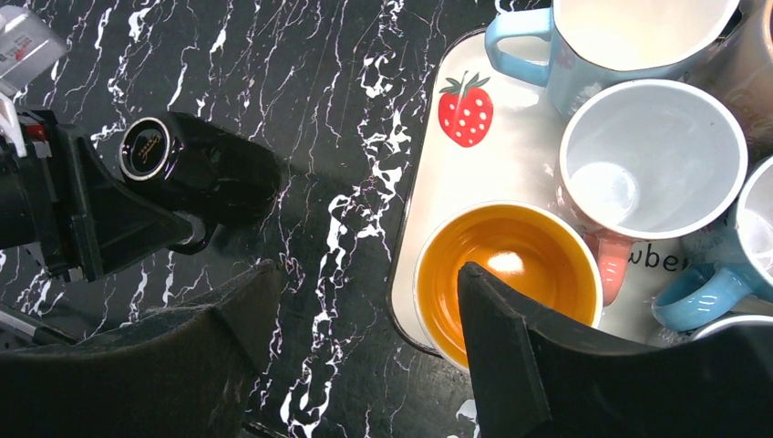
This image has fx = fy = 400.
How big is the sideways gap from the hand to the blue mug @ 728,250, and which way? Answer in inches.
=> 6.8 in right, approximately.
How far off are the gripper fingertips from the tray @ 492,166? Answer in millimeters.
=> 200 mm away.
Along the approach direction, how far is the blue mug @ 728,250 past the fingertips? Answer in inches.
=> Something like 1.0 in.
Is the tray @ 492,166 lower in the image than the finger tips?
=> No.
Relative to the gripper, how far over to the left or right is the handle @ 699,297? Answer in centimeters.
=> My estimate is 16.3 cm right.
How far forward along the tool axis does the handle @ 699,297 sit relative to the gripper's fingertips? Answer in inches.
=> Approx. 0.5 in.
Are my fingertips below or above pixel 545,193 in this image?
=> In the image, the fingertips are below pixel 545,193.
